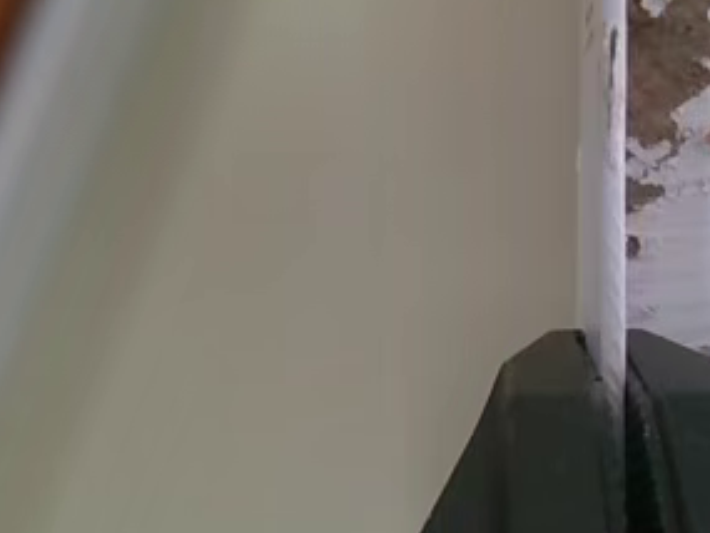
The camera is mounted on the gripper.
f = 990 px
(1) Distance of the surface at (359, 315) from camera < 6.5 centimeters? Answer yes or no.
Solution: no
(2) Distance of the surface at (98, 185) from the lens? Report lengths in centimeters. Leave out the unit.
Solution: 11.7
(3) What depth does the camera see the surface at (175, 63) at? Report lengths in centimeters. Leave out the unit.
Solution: 11.8
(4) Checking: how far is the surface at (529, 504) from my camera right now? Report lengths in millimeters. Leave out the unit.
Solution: 66
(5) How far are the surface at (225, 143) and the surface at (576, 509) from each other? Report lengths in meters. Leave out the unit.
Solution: 0.068
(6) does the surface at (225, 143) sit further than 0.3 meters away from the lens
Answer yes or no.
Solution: no
